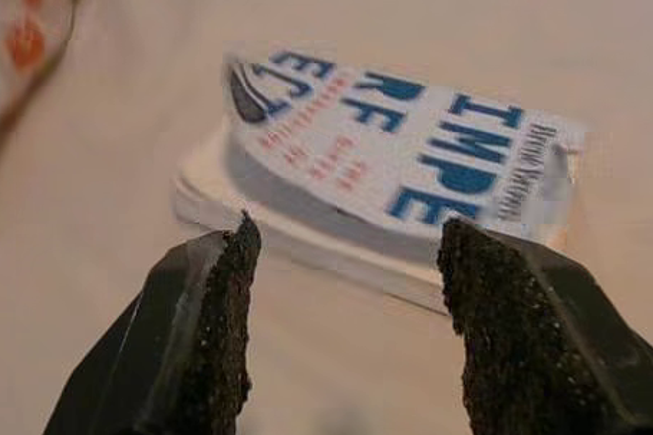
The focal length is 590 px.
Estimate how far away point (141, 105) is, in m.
0.41
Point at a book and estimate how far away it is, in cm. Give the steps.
Pixel: (350, 161)
Edge pixels: (207, 140), (564, 229)
Size in the image = √((564 - 207)² + (229 - 140)²) = 368 px
Actual size ≈ 20.4 cm
Depth = focal length × actual size / size in the image = 590 × 20.4 / 368 = 32.7 cm
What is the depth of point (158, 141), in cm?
38.1
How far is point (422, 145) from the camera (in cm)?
31.6
